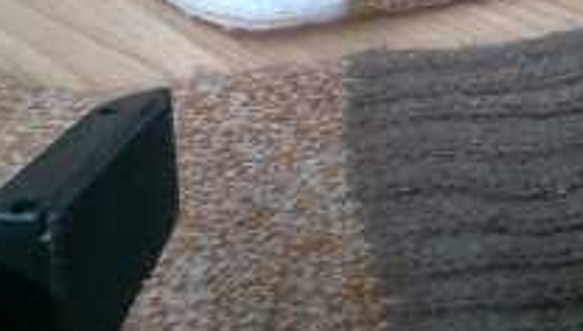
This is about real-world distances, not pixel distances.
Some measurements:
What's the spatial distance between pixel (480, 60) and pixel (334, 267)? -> 5.8 centimeters
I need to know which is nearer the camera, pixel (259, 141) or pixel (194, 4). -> pixel (259, 141)
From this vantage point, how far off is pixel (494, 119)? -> 12.9 centimeters
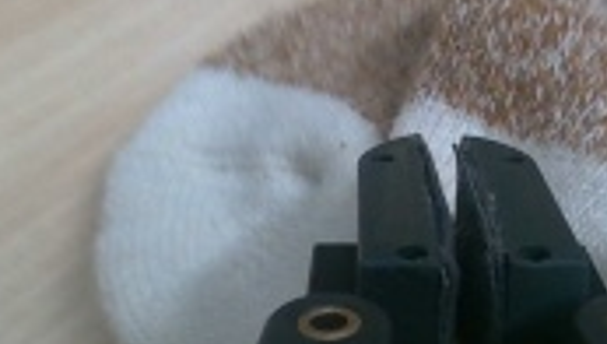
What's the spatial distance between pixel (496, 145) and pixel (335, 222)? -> 3.1 centimeters
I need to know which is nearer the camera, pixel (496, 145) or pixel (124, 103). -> pixel (496, 145)
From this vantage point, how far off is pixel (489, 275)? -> 7.9 centimeters
